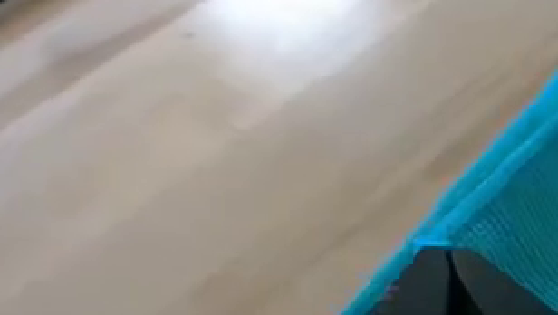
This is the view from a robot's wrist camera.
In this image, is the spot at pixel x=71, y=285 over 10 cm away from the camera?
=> Yes.
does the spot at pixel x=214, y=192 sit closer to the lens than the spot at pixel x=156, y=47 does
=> Yes.
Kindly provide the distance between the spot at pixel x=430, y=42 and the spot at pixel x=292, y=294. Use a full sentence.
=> Measured point to point, the spot at pixel x=430, y=42 and the spot at pixel x=292, y=294 are 10.7 cm apart.
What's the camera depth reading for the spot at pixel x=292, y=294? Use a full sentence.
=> Looking through the camera, the spot at pixel x=292, y=294 is about 17.9 cm away.
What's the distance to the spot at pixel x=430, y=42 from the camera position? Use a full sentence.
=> The spot at pixel x=430, y=42 appears at a camera distance of 21.7 cm.
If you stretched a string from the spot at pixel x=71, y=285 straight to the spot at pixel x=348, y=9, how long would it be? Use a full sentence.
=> The spot at pixel x=348, y=9 lies at a distance from the spot at pixel x=71, y=285 of about 14.4 cm.
